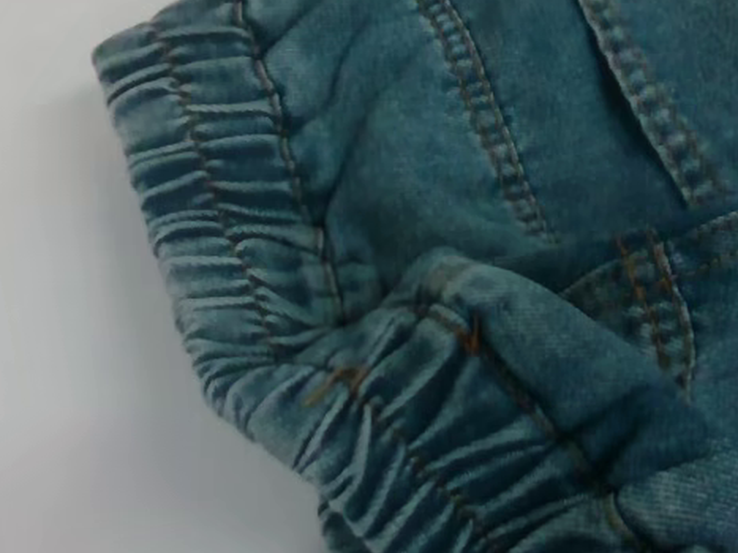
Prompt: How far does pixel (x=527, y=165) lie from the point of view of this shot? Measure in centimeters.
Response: 26.6 cm

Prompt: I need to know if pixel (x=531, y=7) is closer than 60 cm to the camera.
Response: yep

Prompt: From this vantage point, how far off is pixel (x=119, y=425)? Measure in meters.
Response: 0.254 m

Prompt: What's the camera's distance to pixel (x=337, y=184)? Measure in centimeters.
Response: 26.8 cm

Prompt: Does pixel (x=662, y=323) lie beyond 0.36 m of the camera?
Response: nope

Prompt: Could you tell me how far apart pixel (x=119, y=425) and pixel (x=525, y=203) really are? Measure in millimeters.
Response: 124 mm

